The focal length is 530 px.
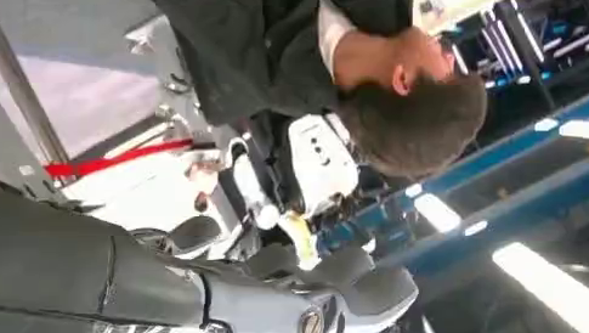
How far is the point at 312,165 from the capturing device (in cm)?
212.2

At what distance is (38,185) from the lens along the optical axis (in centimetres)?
138.7

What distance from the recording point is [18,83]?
196.7 cm

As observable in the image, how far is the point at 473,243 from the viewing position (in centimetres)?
418.1

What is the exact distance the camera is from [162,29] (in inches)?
140.45

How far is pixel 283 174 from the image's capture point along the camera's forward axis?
2.127 meters

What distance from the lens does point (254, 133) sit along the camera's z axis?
2.154 meters
